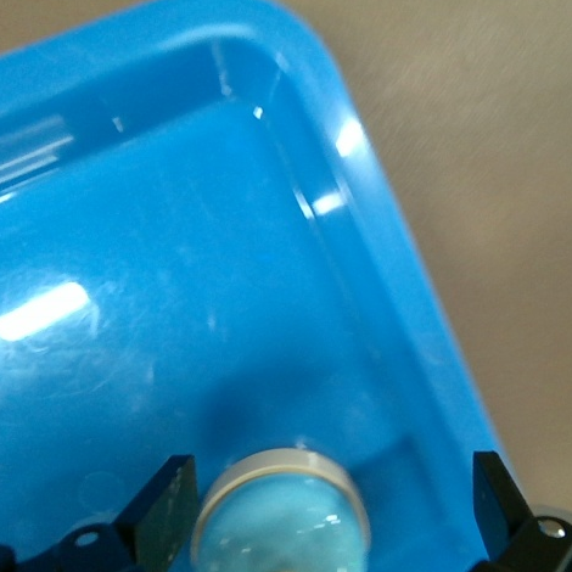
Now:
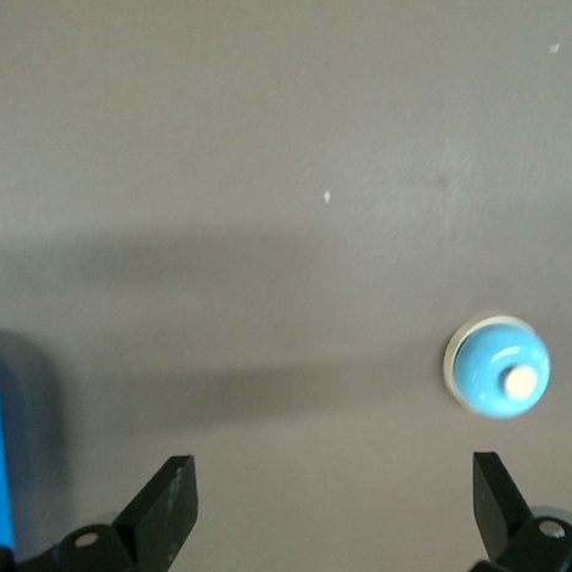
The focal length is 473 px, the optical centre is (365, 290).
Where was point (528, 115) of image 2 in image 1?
out of view
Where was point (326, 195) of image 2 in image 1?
out of view
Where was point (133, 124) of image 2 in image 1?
out of view
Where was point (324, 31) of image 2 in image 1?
out of view
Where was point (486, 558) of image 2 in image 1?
on the gripper
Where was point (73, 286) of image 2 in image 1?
out of view
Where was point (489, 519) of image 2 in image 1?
on the gripper
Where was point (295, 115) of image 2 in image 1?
out of view
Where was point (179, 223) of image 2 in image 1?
out of view
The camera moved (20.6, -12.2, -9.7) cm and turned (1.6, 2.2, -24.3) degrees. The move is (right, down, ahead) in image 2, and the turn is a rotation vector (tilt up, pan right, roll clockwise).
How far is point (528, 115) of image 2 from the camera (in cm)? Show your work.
In image 1: out of view, so can't triangulate
Estimated depth ≈ 29.1 cm
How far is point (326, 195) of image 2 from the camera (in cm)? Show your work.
In image 1: out of view, so can't triangulate
Estimated depth ≈ 28.1 cm
